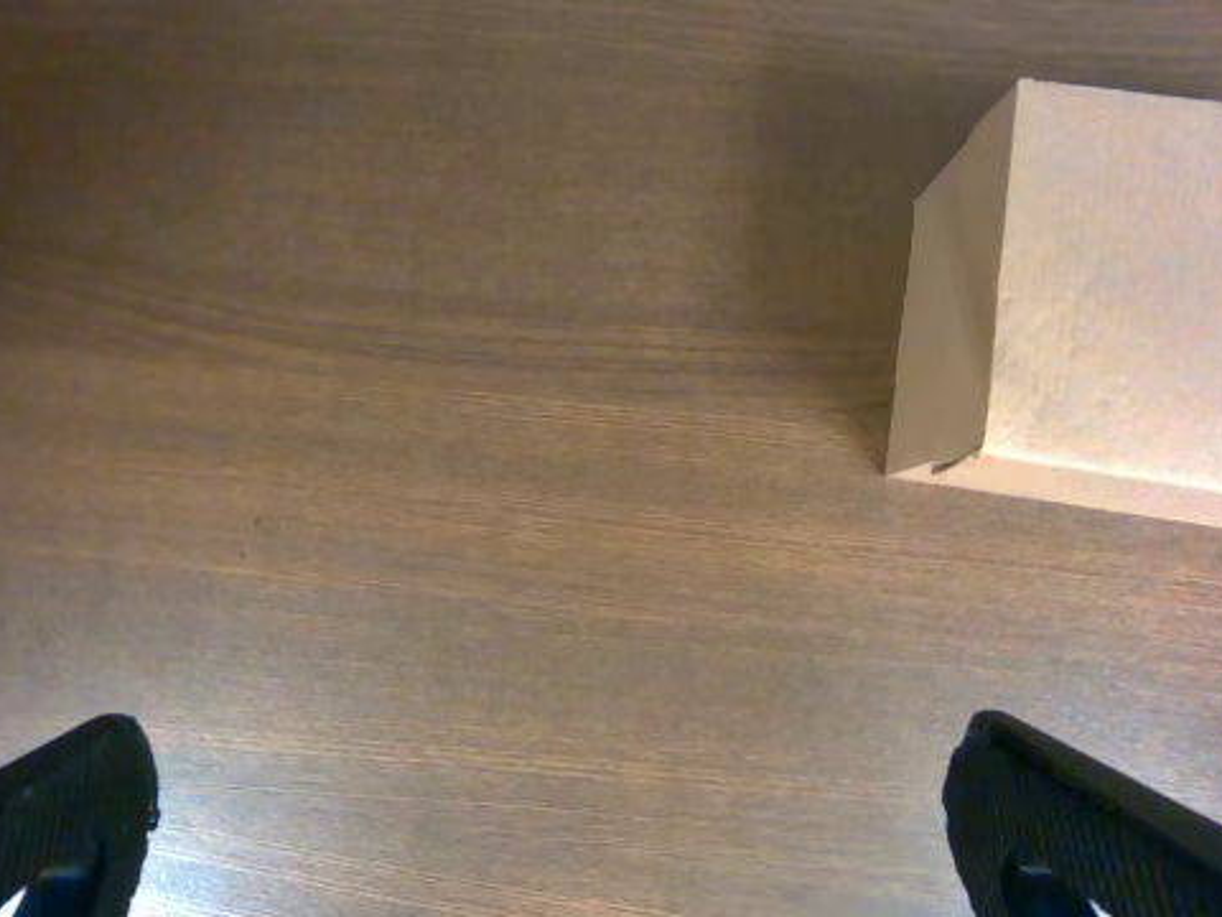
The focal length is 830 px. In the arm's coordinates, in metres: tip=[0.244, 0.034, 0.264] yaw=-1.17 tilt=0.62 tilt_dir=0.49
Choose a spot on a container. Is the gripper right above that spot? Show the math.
Container: at (1174, 291)
Where the gripper would land: (600, 638)
Offset right in the image ≈ 0.194 m
Offset up in the image ≈ 0.121 m
Image right, in the arm's axes = (cos(yaw), sin(yaw)) = (cos(-1.17), sin(-1.17)) = (0.390, -0.921)
Image up, in the arm's axes = (-sin(yaw), cos(yaw)) = (0.921, 0.390)
Move = offset right · image right + offset up · image up = 0.194 · (0.390, -0.921) + 0.121 · (0.921, 0.390) = (0.187, -0.131) m
Goal = tip + move = (0.244, 0.034) + (0.187, -0.131) = (0.431, -0.097) m
Distance to move = √(0.187² + (-0.131)²) = 0.228 m
Lined up (within 0.02 m)? 0.228 ≥ 0.02, so no
